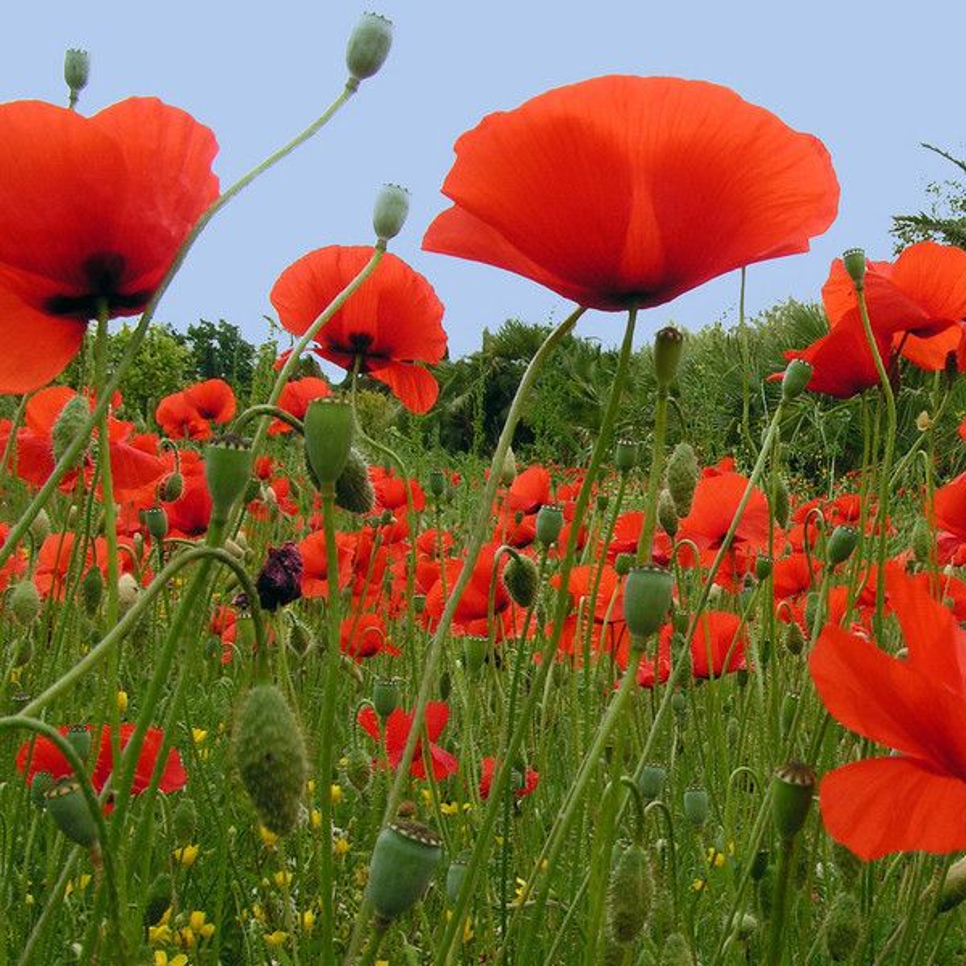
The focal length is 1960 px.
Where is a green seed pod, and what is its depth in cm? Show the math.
Location: (271, 757)
Endpoints: (260, 685), (282, 834)
Span in the image = √((282 - 260)² + (834 - 685)²) = 151 px
Actual span ≈ 2.5 cm
Distance = focal length · actual span / span in the image = 1960 · 2.5 / 151 = 32.5 cm
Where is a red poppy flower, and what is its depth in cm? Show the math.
Location: (633, 189)
Endpoints: (446, 195), (833, 179)
Span in the image = √((833 - 446)² + (195 - 179)²) = 387 px
Actual span ≈ 7.0 cm
Distance = focal length · actual span / span in the image = 1960 · 7.0 / 387 = 35.5 cm
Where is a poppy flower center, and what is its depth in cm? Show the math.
Location: (99, 290)
Endpoints: (45, 309), (148, 290)
Span in the image = √((148 - 45)² + (309 - 290)²) = 105 px
Actual span ≈ 2.1 cm
Distance = focal length · actual span / span in the image = 1960 · 2.1 / 105 = 39.2 cm
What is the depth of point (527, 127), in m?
0.35
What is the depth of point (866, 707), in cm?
33.1
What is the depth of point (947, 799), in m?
0.33
